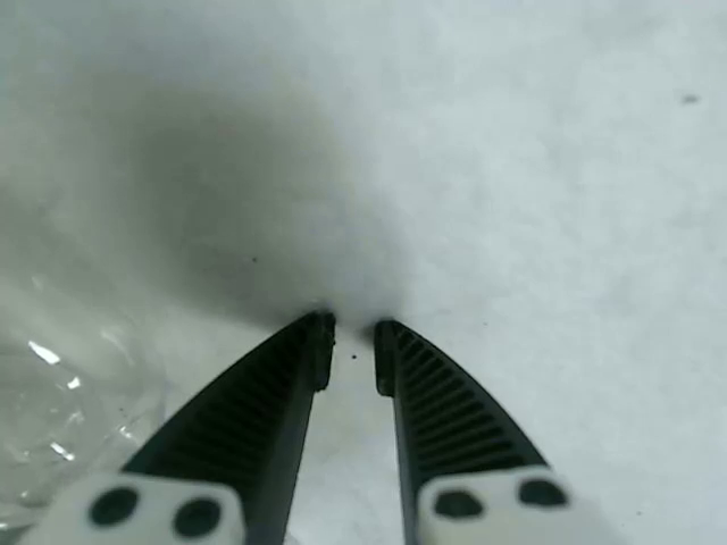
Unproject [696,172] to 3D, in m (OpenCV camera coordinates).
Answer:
(0.065, -0.020, 0.104)

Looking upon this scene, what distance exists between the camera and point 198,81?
0.10 metres

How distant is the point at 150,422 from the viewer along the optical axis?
15.8 cm

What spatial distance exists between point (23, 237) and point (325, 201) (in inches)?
2.84

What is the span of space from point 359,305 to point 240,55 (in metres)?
0.07

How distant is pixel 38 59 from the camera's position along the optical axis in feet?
0.33

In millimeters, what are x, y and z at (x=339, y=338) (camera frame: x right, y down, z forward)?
(-10, 18, 140)

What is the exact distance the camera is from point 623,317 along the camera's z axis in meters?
0.13

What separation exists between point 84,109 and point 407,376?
0.09 metres

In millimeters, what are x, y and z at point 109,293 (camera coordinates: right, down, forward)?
(-69, 5, 134)

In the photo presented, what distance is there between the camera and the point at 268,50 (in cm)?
9.6

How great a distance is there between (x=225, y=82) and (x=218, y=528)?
0.08 metres

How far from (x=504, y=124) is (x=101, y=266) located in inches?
4.04

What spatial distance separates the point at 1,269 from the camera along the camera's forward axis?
12.3 centimetres

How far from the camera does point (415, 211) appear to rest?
11.4 cm

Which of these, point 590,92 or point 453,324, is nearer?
point 590,92

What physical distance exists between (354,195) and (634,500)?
0.14 metres

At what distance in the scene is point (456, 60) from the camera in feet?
0.31

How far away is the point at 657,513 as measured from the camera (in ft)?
0.58

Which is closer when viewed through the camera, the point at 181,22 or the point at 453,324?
the point at 181,22
